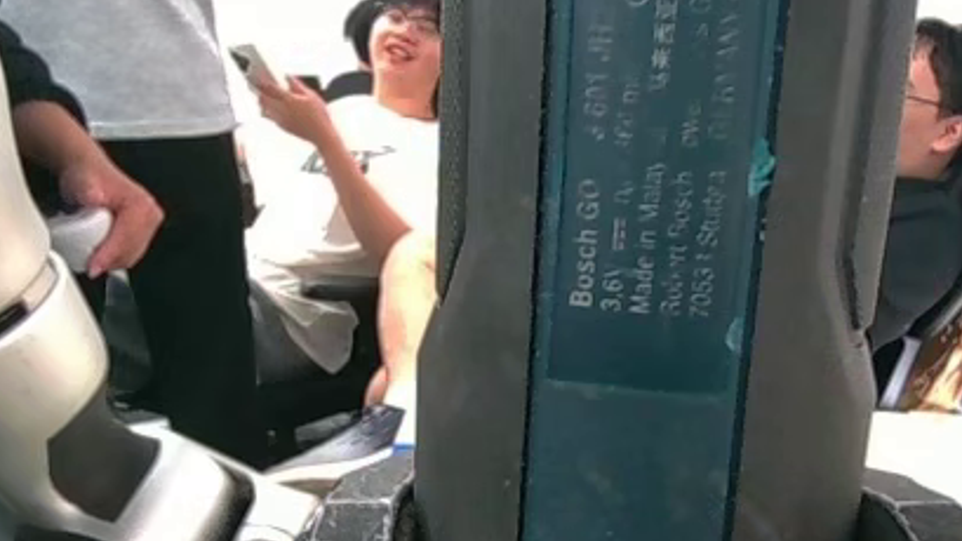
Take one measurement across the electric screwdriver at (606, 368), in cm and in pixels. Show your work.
Real span: about 3.5 cm
Endpoints: (421, 359), (872, 383)
Span in the image = sqrt((872 - 421)^2 + (383 - 359)^2) = 452 px
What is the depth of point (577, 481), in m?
0.068
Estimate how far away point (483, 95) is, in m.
0.066
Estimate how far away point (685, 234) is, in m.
0.063
